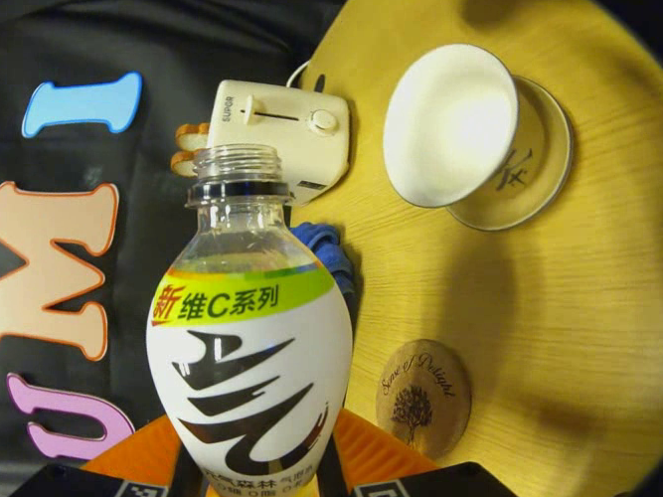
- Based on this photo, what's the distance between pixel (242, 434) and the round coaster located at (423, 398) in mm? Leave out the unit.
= 183
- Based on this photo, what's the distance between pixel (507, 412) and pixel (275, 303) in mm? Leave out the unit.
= 163
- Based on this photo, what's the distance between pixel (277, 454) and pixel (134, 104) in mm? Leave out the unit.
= 763
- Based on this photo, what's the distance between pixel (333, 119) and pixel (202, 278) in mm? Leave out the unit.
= 362
